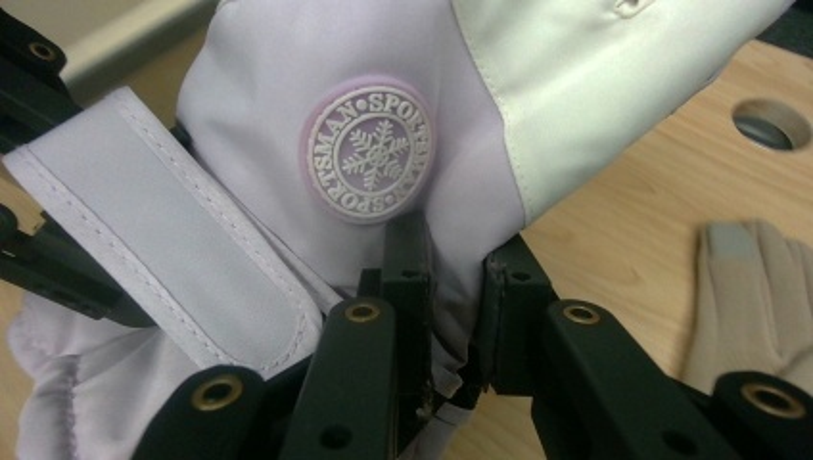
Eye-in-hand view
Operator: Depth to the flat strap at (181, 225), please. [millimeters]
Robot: 82 millimeters
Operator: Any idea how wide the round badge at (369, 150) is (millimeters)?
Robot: 25 millimeters
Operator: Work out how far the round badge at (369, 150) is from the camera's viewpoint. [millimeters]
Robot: 84 millimeters
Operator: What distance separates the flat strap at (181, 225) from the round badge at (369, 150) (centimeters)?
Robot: 4.0 centimeters
